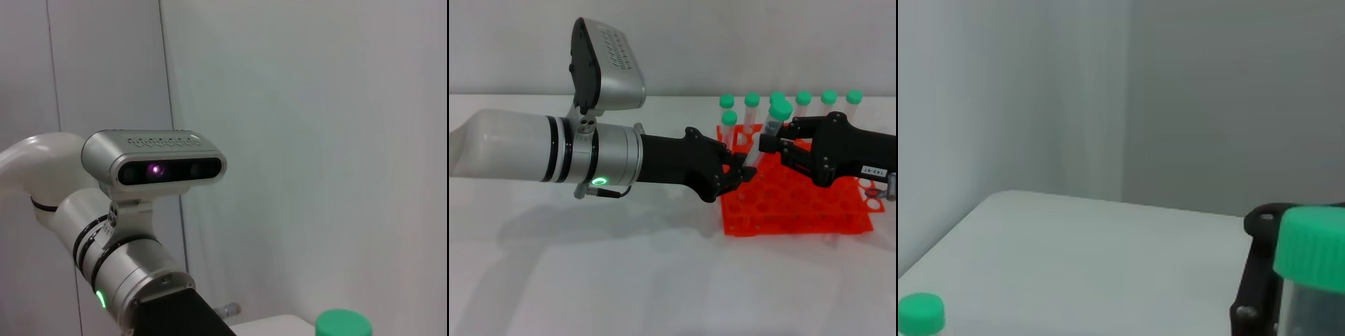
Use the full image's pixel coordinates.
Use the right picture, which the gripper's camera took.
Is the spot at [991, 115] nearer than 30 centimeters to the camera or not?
Nope.

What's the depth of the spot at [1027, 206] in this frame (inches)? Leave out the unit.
29.0

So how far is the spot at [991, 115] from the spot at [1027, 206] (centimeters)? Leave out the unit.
8.3

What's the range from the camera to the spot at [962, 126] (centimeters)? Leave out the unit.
69.5

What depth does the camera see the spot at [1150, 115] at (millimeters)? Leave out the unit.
1080

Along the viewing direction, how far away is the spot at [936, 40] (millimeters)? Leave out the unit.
635

